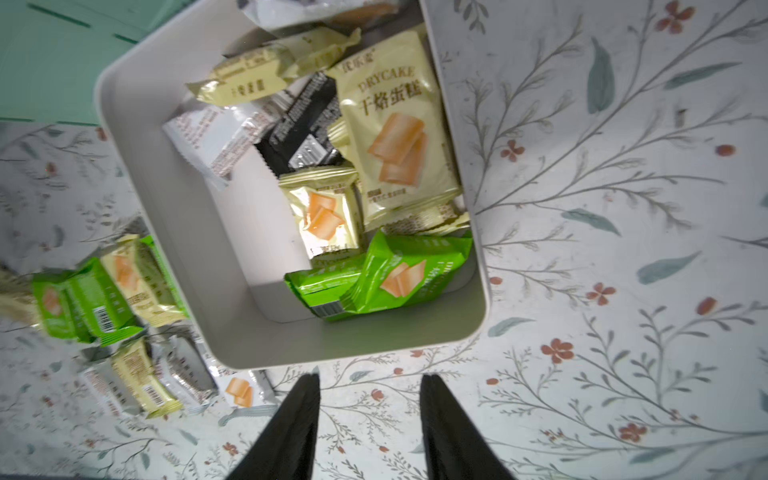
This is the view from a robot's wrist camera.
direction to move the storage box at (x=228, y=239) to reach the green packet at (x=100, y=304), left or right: left
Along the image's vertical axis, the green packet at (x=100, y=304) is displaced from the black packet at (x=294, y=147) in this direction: down.
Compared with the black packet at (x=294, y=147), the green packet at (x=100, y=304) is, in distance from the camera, farther.
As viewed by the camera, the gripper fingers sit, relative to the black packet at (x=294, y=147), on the right.
